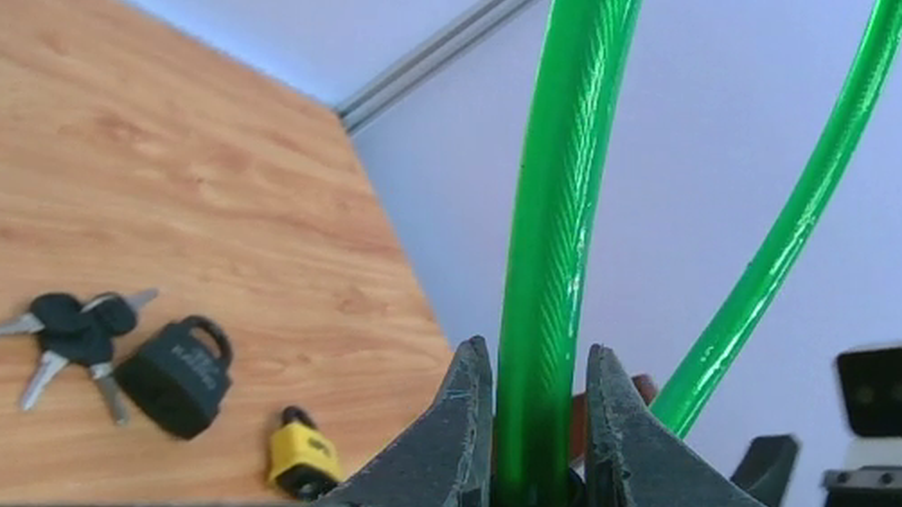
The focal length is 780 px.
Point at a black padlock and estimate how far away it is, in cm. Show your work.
Position in the image: (173, 374)
Edges: (150, 338), (218, 406)
Size in pixels = √((218 - 150)² + (406 - 338)²) = 96 px
Actual size ≈ 5.3 cm
Distance from the camera = focal length × actual size / size in pixels = 780 × 5.3 / 96 = 43.1 cm
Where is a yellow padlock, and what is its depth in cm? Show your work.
Position in the image: (304, 473)
Edges: (268, 482), (323, 436)
Size in pixels = √((323 - 268)² + (482 - 436)²) = 72 px
Actual size ≈ 4.4 cm
Distance from the camera = focal length × actual size / size in pixels = 780 × 4.4 / 72 = 47.7 cm
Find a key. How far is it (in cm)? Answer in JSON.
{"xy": [51, 315], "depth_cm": 39.2}
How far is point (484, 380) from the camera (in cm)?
12.1
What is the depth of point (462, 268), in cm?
92.4
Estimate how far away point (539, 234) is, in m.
0.105
